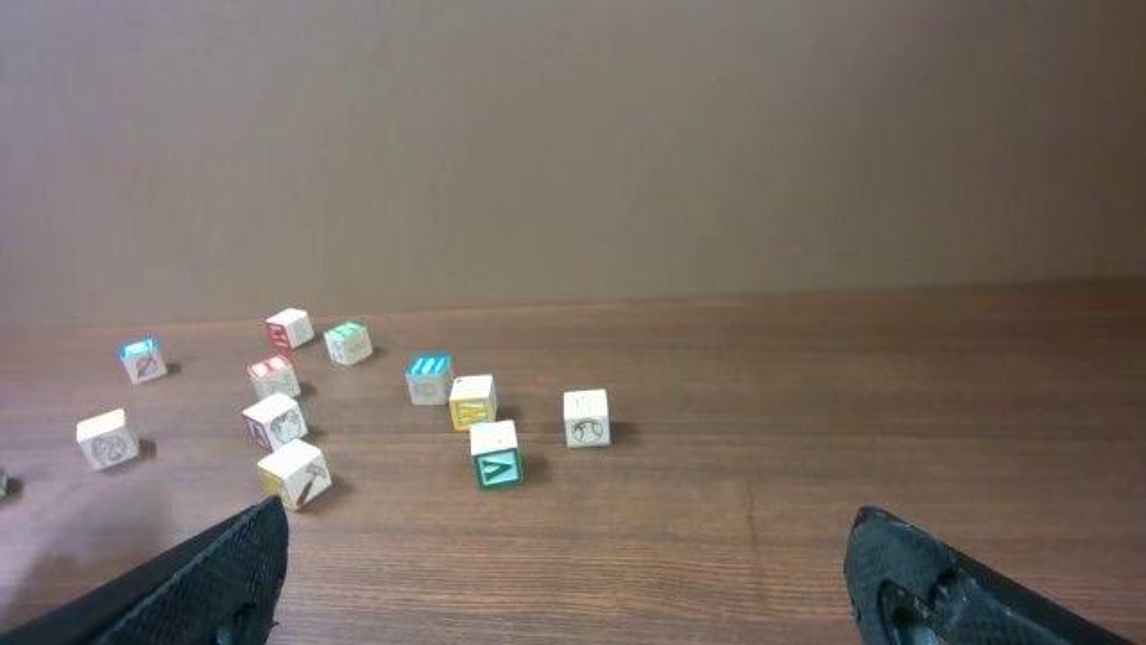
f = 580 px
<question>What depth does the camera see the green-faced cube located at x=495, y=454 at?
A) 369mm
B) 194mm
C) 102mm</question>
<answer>A</answer>
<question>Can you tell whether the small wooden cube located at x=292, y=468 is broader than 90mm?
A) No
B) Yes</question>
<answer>A</answer>
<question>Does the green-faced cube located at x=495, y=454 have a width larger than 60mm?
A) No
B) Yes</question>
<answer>A</answer>
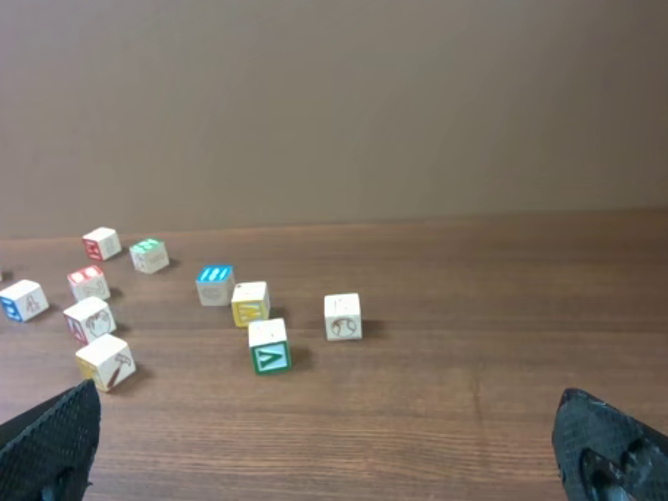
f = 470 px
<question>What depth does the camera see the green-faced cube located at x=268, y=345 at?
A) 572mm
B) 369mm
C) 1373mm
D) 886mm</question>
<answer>B</answer>
